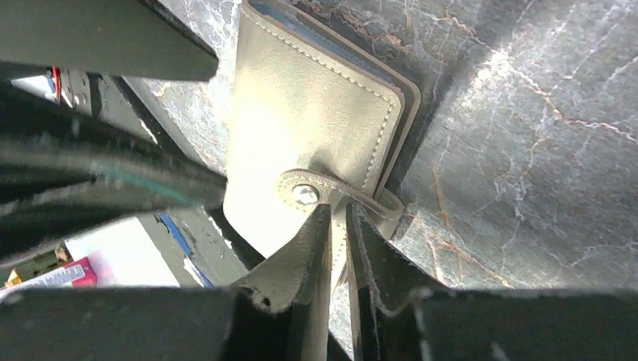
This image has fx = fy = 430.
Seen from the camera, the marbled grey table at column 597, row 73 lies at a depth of 9.1 cm.
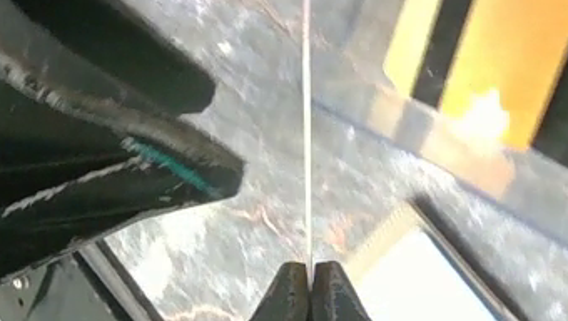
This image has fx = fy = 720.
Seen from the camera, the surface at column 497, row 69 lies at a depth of 23.9 cm.
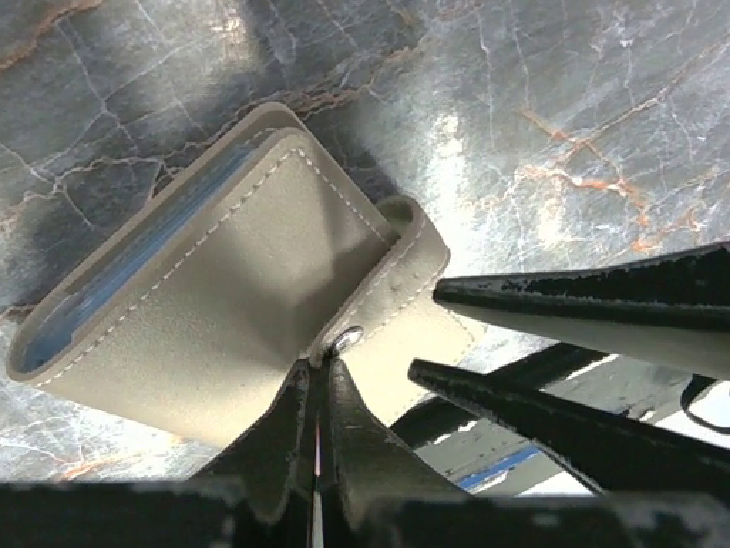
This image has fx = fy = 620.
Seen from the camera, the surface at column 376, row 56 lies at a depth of 12.3 cm.
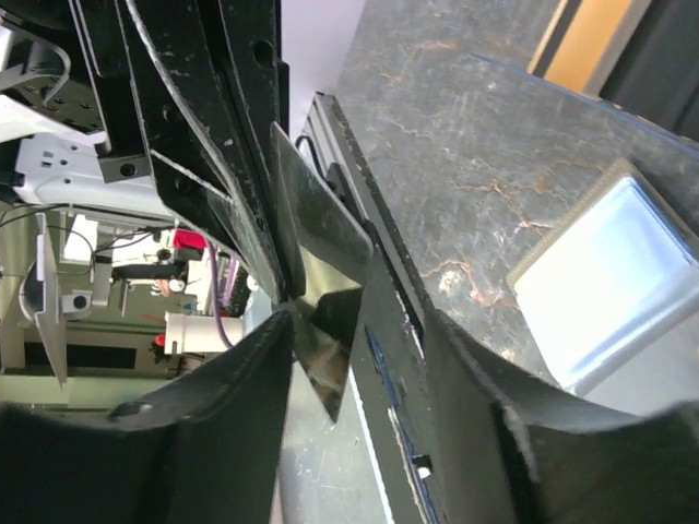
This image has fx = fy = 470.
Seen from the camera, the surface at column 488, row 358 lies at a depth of 10.0 cm.
